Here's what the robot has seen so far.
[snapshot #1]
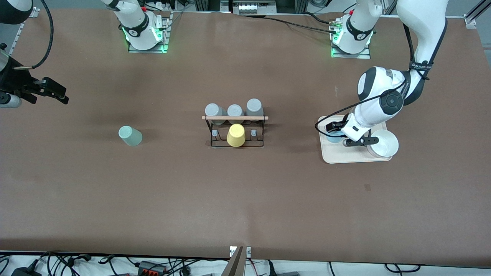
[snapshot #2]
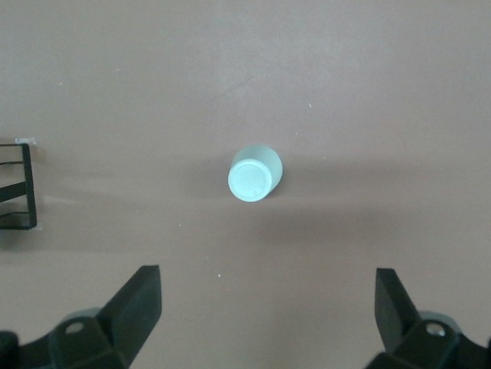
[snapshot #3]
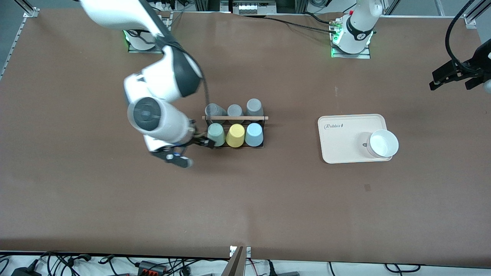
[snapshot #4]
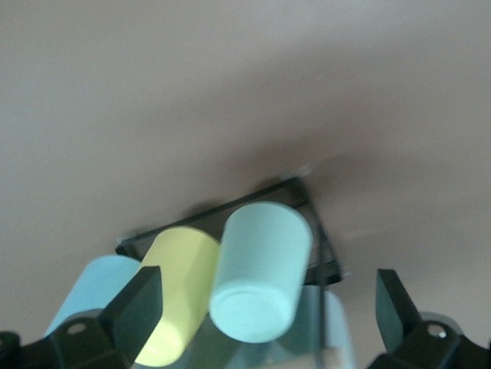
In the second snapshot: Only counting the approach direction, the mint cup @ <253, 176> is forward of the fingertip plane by 0.301 m.
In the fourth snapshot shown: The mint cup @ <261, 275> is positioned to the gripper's left.
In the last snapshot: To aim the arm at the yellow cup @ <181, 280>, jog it 0.076 m left and 0.058 m down.
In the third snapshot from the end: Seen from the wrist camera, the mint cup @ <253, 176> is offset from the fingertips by 0.040 m left.
